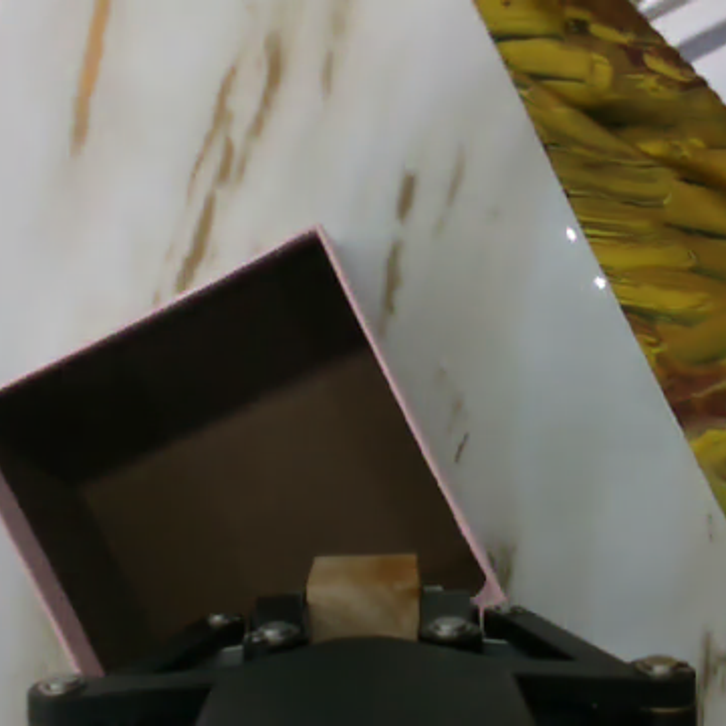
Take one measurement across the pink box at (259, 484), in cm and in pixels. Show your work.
Actual size ≈ 15.4 cm
Opposite edges: (42, 594), (407, 411)
Size in pixels = √((407 - 42)² + (594 - 411)²) = 408 px
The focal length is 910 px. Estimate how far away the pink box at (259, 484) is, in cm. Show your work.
Depth = focal length · actual size / size in pixels = 910 · 15.4 / 408 = 34.3 cm
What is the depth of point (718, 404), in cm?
37.9
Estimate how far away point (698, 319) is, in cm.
37.6
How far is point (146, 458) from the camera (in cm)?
38.1
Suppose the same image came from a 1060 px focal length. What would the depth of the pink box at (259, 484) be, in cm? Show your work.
Depth = focal length · actual size / size in pixels = 1060 · 15.4 / 408 = 40.0 cm
